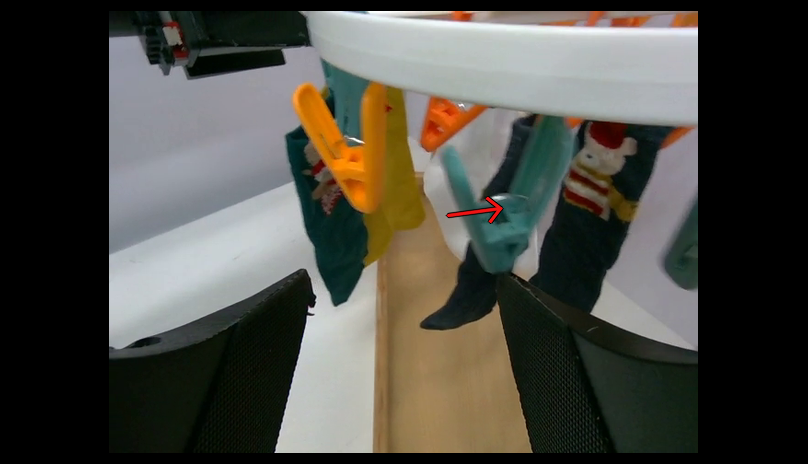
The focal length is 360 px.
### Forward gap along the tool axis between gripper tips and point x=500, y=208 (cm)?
Along the tool axis, point x=500, y=208 sits beyond the tool tip by 1.3 centimeters.

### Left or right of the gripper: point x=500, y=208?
With respect to the fingers, point x=500, y=208 is located on the right.

